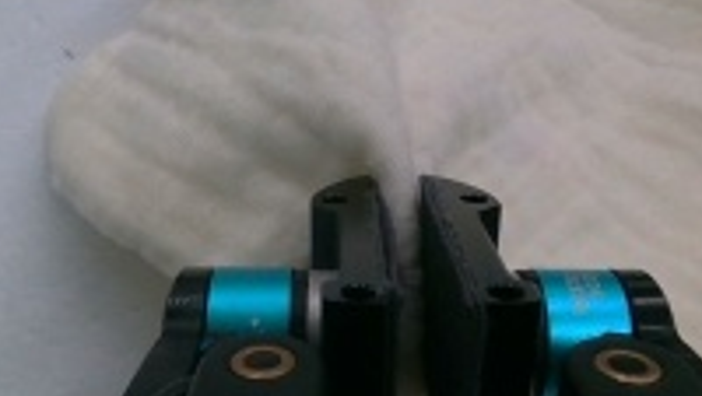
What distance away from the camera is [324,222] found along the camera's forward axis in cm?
9.7

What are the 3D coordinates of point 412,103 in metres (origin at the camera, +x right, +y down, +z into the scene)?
(0.011, -0.017, 0.139)

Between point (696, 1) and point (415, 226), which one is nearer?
point (415, 226)

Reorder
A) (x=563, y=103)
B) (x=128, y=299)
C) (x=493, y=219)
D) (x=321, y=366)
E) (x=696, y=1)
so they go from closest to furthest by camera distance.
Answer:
(x=321, y=366) → (x=493, y=219) → (x=128, y=299) → (x=563, y=103) → (x=696, y=1)

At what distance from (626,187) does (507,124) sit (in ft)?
0.084

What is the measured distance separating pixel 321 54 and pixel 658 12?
10.2cm

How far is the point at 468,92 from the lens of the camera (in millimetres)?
149

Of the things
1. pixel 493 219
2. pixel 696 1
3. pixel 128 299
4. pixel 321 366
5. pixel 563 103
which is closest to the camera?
pixel 321 366

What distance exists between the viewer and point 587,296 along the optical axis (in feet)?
0.276

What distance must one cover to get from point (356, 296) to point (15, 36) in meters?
0.105

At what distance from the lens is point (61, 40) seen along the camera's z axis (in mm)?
151

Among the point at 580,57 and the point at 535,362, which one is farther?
the point at 580,57

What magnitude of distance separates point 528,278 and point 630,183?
0.235 ft

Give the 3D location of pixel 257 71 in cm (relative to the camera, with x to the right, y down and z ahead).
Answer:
(-1.5, -2.0, 11.9)

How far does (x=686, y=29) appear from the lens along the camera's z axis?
0.595 feet

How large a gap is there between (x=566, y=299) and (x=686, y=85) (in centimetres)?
10.5

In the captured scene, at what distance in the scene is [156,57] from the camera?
0.415 ft

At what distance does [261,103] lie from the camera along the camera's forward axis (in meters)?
0.117

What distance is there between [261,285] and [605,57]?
0.116 metres

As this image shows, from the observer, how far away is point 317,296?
8.4cm

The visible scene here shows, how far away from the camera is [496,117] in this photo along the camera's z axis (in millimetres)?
151

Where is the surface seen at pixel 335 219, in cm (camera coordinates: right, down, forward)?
(-0.2, 0.3, 9.6)

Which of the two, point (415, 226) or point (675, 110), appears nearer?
point (415, 226)
